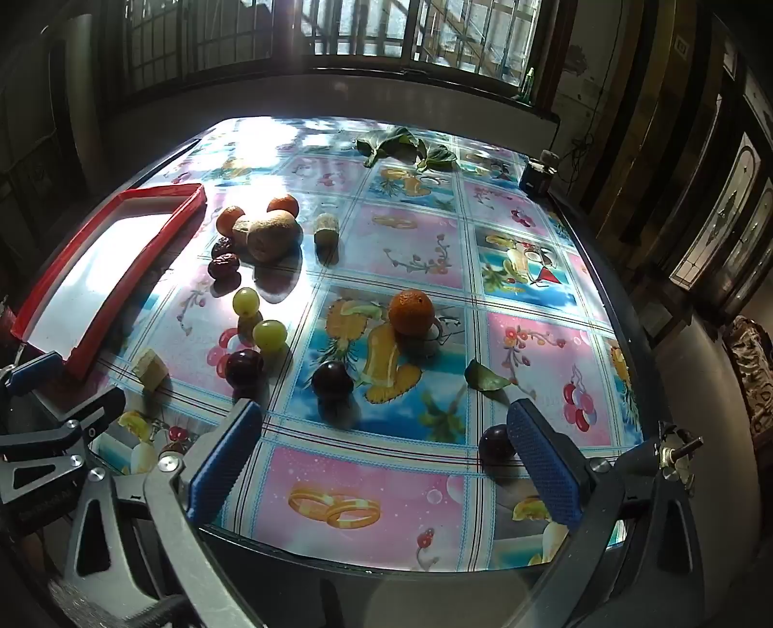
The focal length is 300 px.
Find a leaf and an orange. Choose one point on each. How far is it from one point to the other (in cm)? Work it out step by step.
Leaf: pixel (481, 378), depth ≈ 22.0 cm
Orange: pixel (411, 312), depth ≈ 22.2 cm
Difference across the image ≈ 7.5 cm
Depth difference = 22.2 - 22.0 = 0.2 cm
Total distance = √(difference across the image² + depth difference²) = √(7.5² + 0.2²) = 7.5 cm
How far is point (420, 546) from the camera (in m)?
0.137
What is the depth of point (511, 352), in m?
0.239
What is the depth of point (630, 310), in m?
0.291
